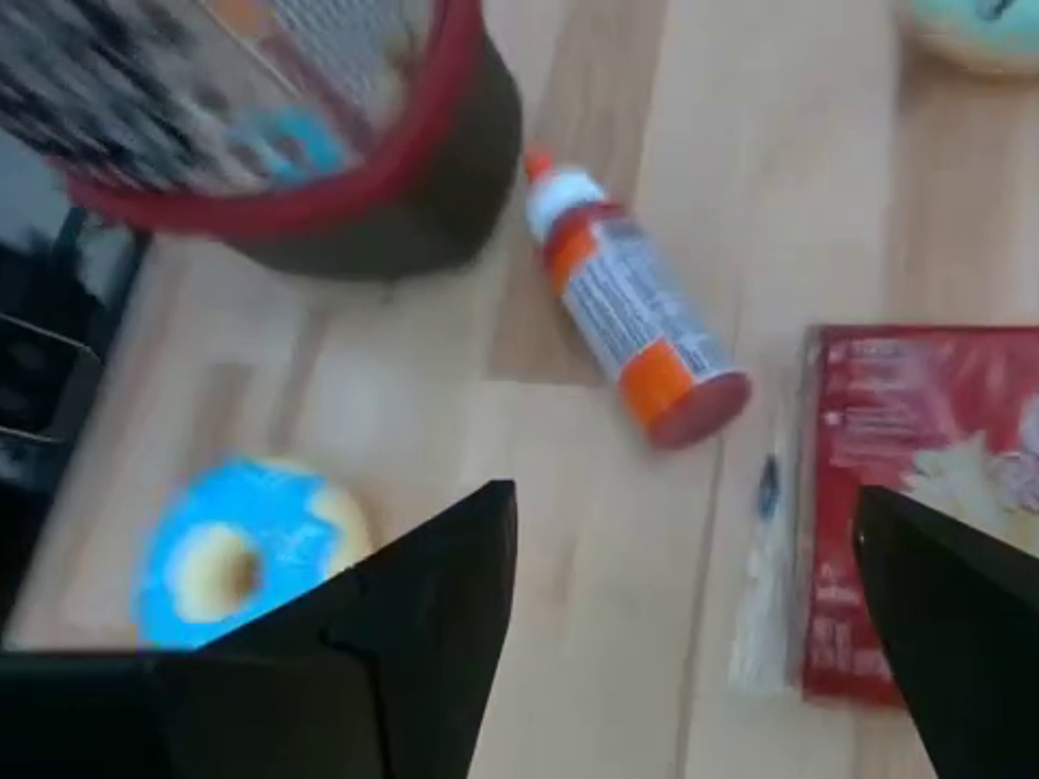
Input: Moving the donut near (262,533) toward the bottle: is that a move to the left or to the right in this view?
A: left
B: right
Output: B: right
Input: Can you confirm whether the bottle is narrower than 1 centimetre?
A: No
B: Yes
Output: A: No
Input: Which direction on screen, down or up, brings the bottle to the donut?
A: down
B: up
Output: A: down
